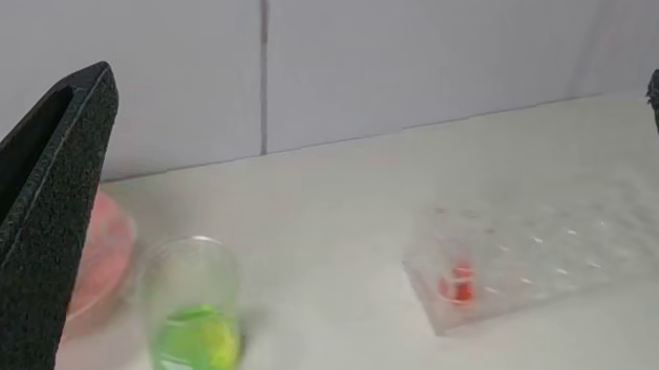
camera depth of the spot at pixel (510,213): 73 cm
distance camera to the spot at pixel (564,249): 69 cm
the spot at pixel (408,285) depth: 66 cm
